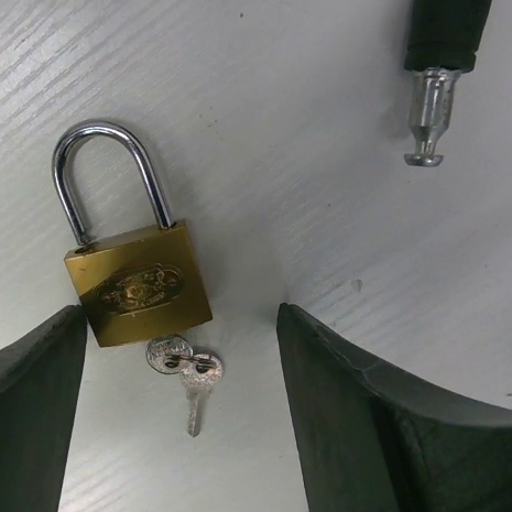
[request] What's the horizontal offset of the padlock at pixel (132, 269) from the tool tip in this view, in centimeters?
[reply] 1.4 centimeters left
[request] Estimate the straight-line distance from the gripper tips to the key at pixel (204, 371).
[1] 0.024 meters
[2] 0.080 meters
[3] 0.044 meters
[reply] 1
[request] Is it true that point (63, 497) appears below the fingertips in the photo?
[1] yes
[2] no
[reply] 1
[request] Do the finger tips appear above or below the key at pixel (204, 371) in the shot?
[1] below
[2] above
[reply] 2
